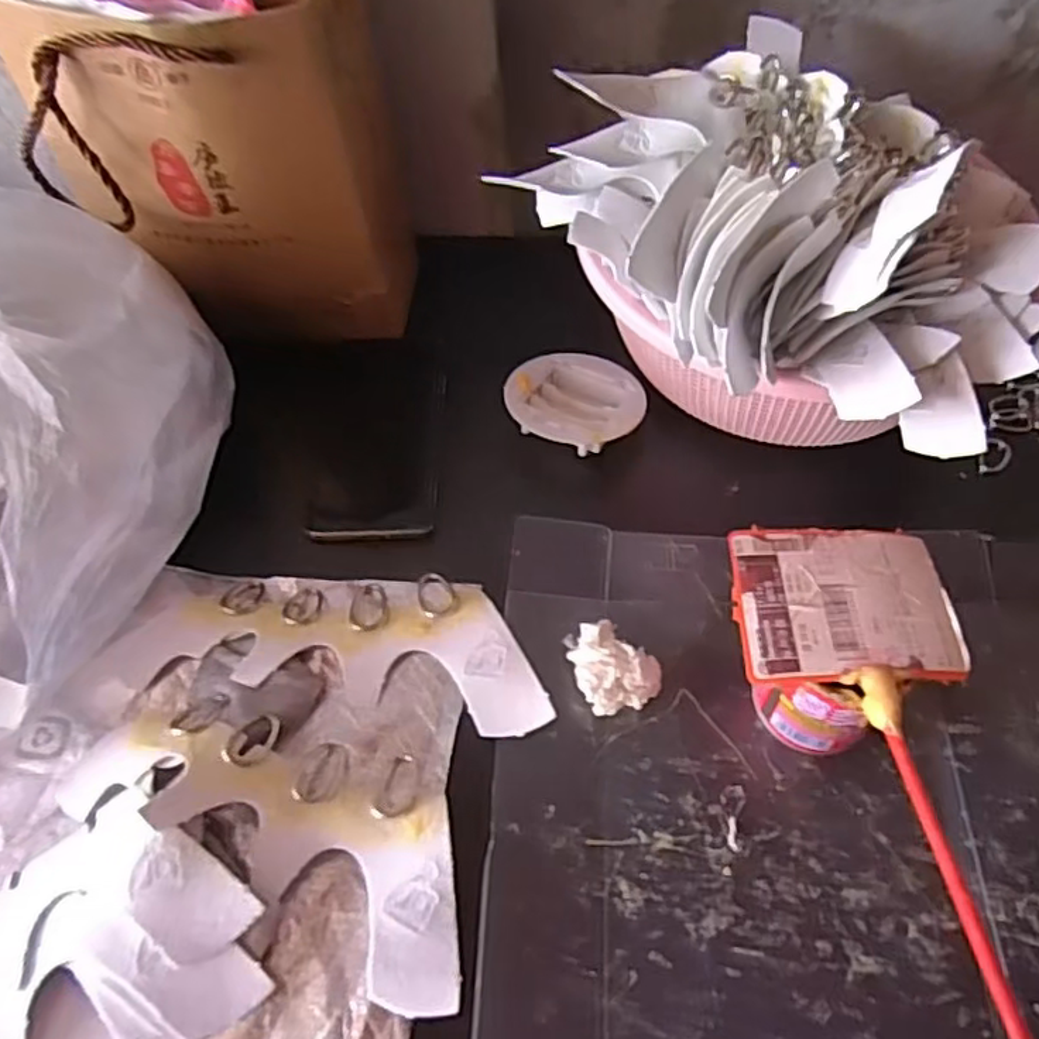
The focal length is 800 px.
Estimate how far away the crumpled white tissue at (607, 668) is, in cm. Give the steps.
Edge pixels: (600, 619), (634, 710)
Actual size ≈ 5.0 cm
Size in the image = √((634 - 600)² + (710 - 619)²) = 97 px
Distance from the camera = focal length × actual size / size in the image = 800 × 5.0 / 97 = 41.2 cm
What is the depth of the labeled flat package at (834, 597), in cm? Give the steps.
Edge pixels: (734, 612), (954, 609)
Actual size ≈ 10.3 cm
Size in the image = √((954 - 734)² + (612 - 609)²) = 220 px
Distance from the camera = focal length × actual size / size in the image = 800 × 10.3 / 220 = 37.5 cm
